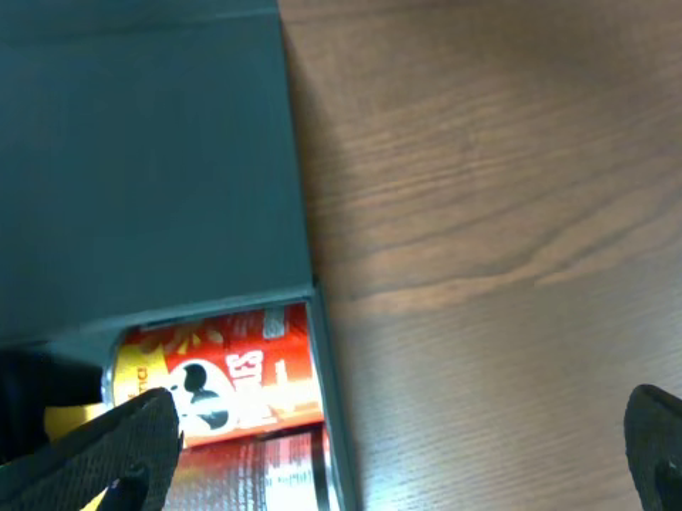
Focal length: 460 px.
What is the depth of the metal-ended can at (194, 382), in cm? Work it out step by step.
Physical size ≈ 9.8 cm
Endpoints: (105, 396), (312, 364)
Size in pixels = √((312 − 105)² + (396 − 364)²) = 209 px
Depth = focal length × physical size ÷ size in pixels = 460 × 9.8 ÷ 209 = 21.6 cm
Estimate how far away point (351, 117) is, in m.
0.29
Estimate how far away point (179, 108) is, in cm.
24.9
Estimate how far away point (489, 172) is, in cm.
30.1
